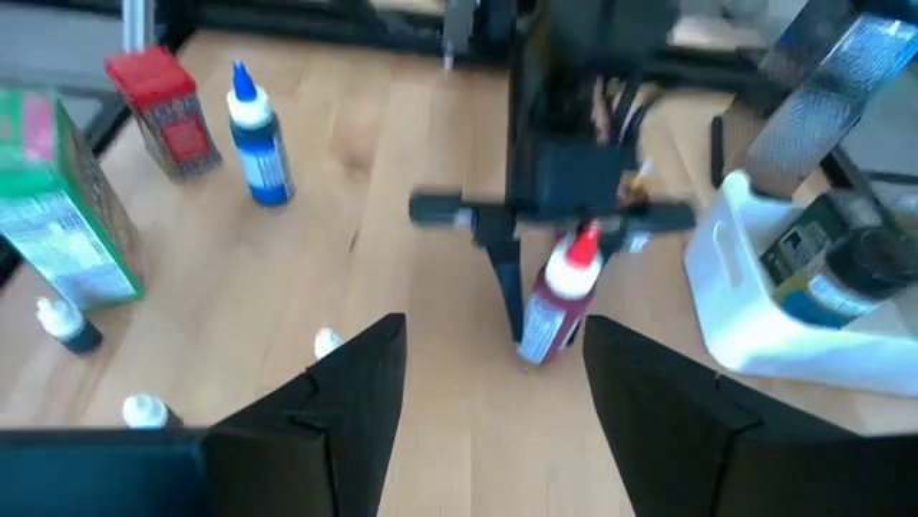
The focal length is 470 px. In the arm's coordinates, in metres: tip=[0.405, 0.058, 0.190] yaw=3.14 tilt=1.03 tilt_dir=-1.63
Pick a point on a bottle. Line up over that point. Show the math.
Bottle: pixel (557, 310)
Going straight down, the gripper lands at: (444, 508)
Gap right in the picture ~ 0.058 m
Gap up in the picture ~ 0.087 m
Picture right, in the arm's axes = (cos(yaw), sin(yaw)) = (cos(3.14), sin(3.14)) = (-1.000, 0.002)
Picture up, in the arm's axes = (-sin(yaw), cos(yaw)) = (-0.002, -1.000)
Move = gap right * picture right + gap up * picture up = 0.058 * (-1.000, 0.002) + 0.087 * (-0.002, -1.000) = (-0.058, -0.087) m
Target = tip + move = (0.405, 0.058) + (-0.058, -0.087) = (0.347, -0.029) m
Length of the move = sqrt((-0.058)**2 + (-0.087)**2) = 0.105 m
Lined up to begin with (within 0.02 m)? 0.105 >= 0.02, so no
